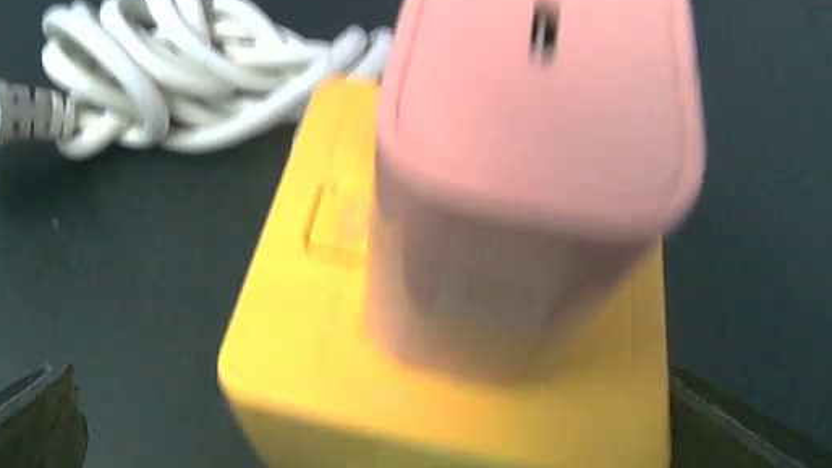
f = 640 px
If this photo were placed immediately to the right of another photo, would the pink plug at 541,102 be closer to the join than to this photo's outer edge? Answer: No
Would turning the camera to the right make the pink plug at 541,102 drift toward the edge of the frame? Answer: No
